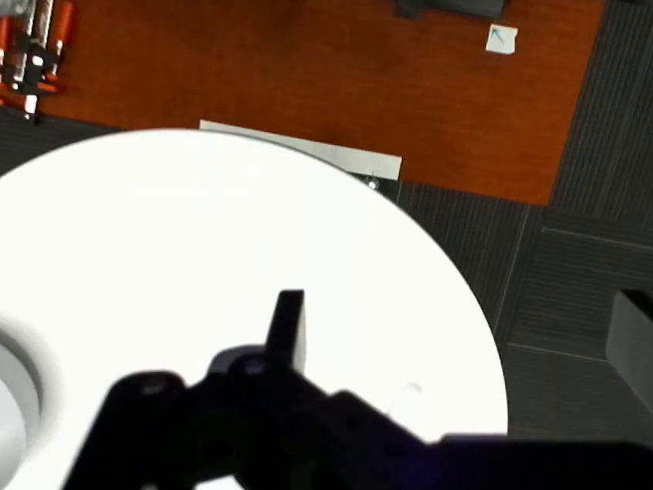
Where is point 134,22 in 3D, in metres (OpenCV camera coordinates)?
(-0.388, -0.450, 1.164)

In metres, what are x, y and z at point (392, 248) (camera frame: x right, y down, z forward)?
(0.060, 0.003, 0.508)

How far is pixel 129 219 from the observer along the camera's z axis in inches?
19.74

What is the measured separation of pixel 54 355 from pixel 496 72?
38.93 inches

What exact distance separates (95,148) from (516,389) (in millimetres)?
1200

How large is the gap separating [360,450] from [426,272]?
438mm

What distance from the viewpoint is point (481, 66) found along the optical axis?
1.165 metres

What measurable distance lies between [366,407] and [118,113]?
1.241 meters

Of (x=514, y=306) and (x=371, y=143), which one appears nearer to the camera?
(x=371, y=143)

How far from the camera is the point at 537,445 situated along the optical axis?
0.309 ft

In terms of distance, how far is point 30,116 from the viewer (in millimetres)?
1209

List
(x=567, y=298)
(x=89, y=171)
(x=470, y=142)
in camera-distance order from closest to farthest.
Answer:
(x=89, y=171) → (x=470, y=142) → (x=567, y=298)

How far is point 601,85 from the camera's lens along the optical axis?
1184mm

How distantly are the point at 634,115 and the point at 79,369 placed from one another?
1182mm

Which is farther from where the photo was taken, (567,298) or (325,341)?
(567,298)

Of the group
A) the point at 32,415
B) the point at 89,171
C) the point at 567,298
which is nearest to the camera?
the point at 89,171

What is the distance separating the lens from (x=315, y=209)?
497 mm

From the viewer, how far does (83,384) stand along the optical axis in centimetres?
54.8

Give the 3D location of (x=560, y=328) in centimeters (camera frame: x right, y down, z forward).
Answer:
(56.2, 20.1, 133.5)

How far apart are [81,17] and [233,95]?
13.20 inches

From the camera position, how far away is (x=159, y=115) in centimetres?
121.1

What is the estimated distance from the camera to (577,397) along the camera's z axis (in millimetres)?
1381
